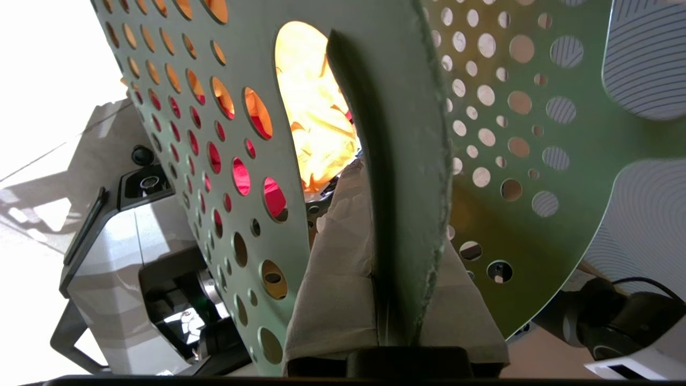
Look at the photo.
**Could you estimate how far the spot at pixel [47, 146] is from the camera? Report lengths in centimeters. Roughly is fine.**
54

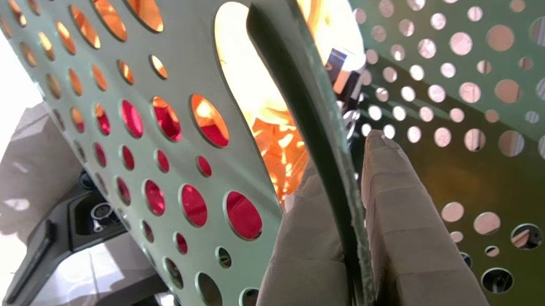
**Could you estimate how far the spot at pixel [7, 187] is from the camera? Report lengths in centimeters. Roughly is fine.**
62

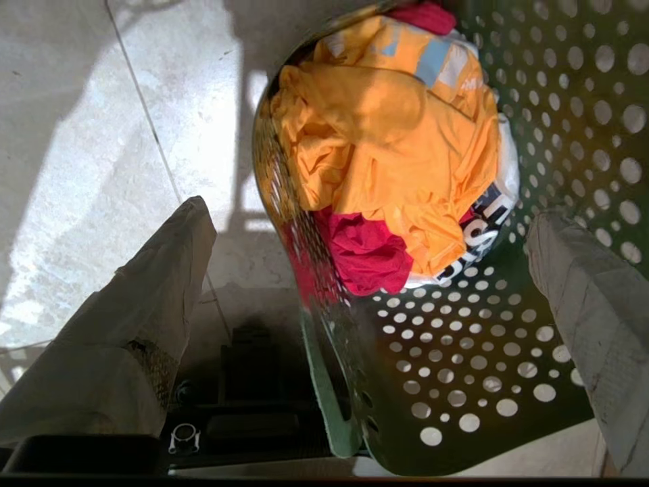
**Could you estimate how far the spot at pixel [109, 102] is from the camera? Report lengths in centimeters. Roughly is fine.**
52

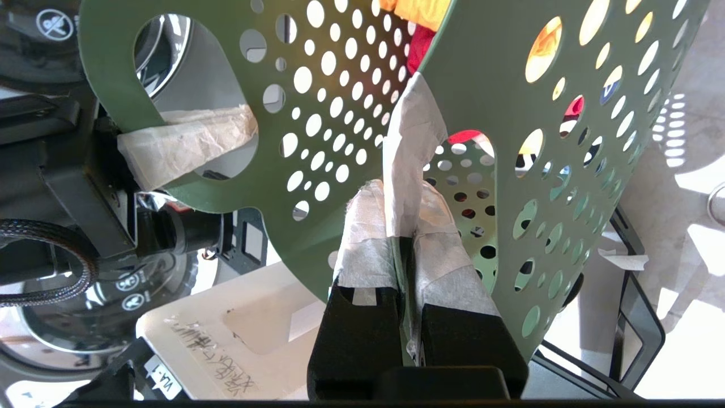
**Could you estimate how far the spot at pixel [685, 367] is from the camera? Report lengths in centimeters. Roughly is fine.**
66

